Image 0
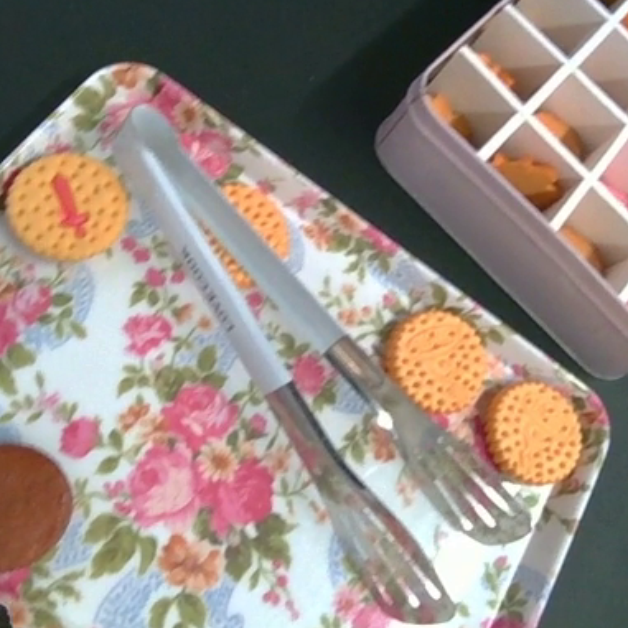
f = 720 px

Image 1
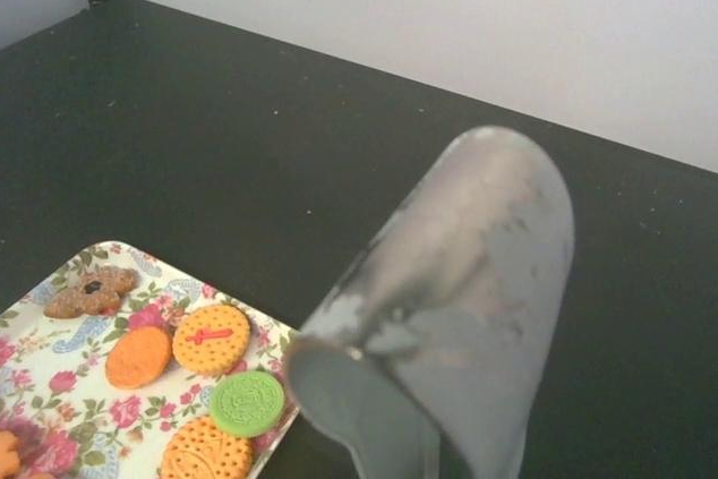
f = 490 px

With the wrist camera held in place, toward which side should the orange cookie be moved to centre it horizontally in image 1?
right

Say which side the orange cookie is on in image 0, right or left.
left

